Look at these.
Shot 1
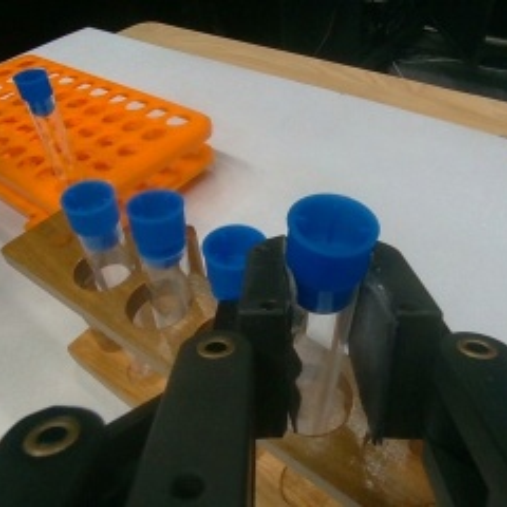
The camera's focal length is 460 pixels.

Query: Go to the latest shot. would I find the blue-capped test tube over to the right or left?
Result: left
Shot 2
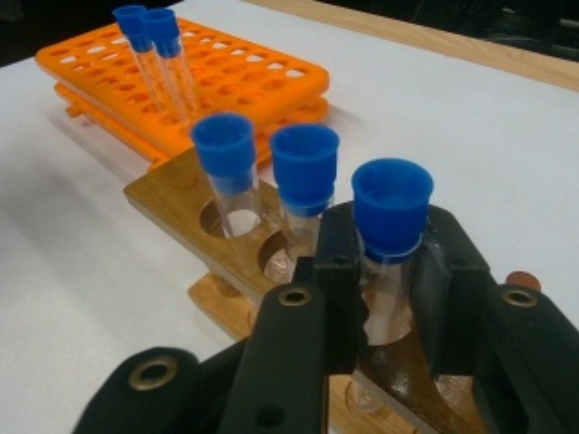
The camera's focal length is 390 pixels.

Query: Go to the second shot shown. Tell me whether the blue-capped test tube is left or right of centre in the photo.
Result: left
